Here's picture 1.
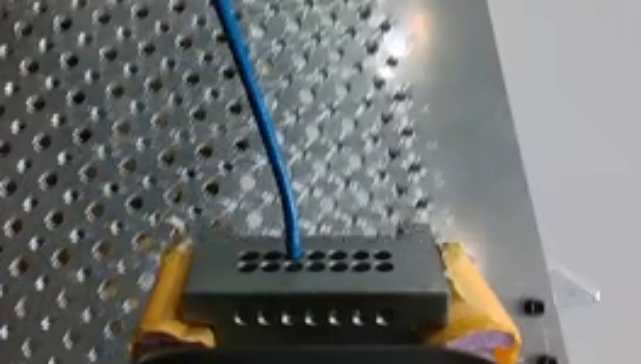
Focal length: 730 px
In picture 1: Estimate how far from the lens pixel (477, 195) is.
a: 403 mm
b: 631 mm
a

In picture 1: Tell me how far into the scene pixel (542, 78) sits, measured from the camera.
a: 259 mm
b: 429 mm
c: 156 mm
b

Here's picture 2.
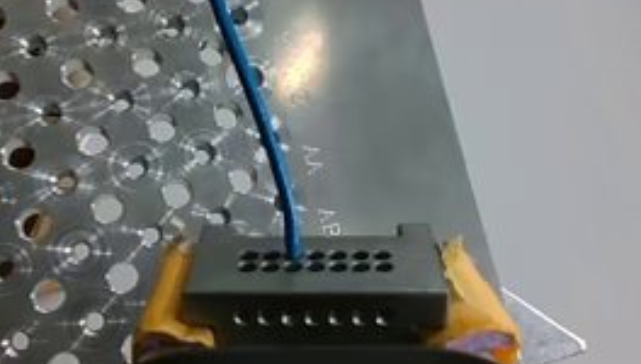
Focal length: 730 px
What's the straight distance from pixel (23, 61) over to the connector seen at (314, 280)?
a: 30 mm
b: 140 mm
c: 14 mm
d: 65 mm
b

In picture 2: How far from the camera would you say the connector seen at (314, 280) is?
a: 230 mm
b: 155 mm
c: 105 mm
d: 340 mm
c

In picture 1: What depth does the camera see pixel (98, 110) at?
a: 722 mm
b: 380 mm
b

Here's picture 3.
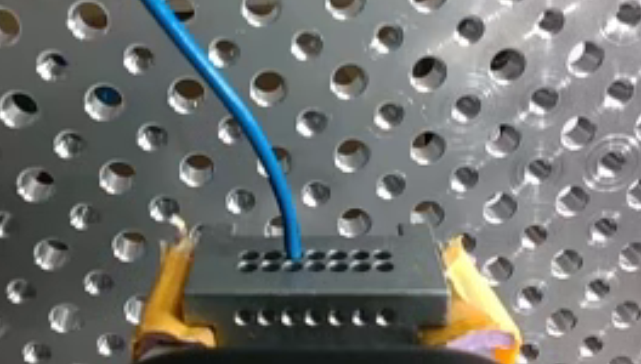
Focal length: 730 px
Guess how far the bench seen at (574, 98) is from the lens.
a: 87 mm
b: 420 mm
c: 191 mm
c

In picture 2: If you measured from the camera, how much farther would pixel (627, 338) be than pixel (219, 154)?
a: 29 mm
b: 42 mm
b

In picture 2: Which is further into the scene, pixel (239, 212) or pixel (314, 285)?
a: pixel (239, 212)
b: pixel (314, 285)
a

